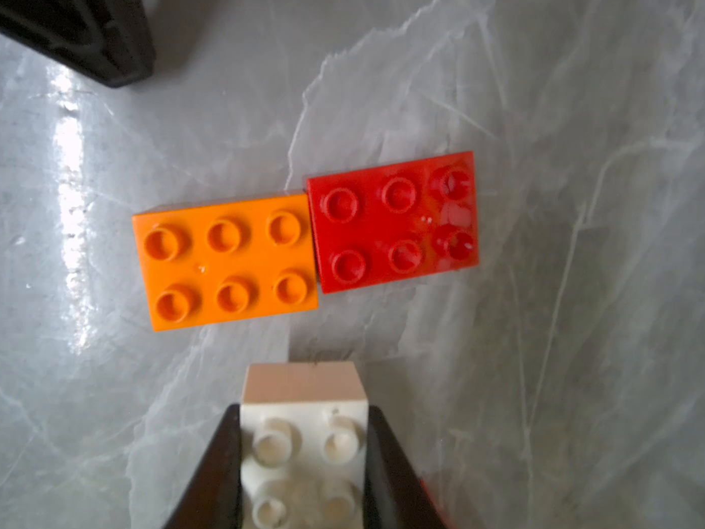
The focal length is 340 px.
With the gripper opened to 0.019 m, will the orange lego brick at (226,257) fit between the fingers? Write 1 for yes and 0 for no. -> 0
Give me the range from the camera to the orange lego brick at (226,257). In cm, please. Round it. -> approx. 9 cm
